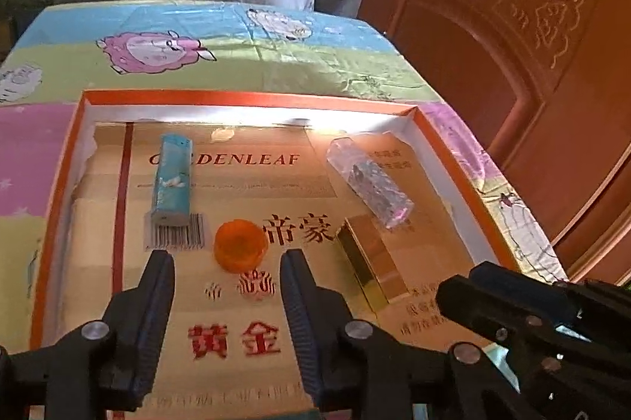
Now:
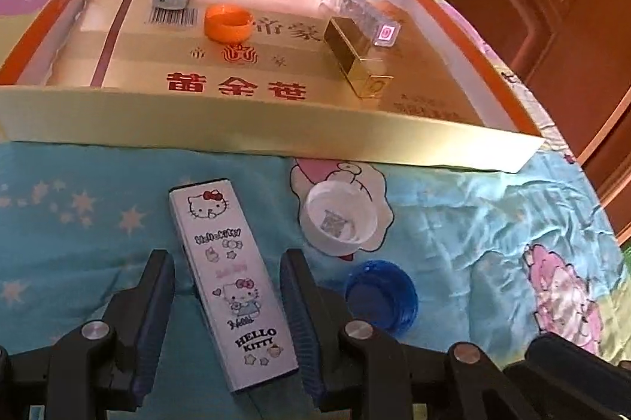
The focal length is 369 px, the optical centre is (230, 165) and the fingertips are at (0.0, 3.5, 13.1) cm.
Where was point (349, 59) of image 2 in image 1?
[366, 273]
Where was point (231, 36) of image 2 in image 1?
[244, 261]
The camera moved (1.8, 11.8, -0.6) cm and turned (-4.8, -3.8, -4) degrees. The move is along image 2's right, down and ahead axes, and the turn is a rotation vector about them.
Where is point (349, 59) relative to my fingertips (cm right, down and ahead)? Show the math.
In image 1: (366, 273)
Lens distortion: too large to triangulate
Depth ≈ 20.8 cm
Right of the camera ≈ 7.2 cm
Down from the camera ≈ -6.4 cm
Offset = (right, down, depth) - fingertips = (7.2, -6.4, 20.8) - (0.0, 3.5, 13.1) = (7.2, -9.9, 7.7) cm
If I closed now, would that point be between the fingertips? no
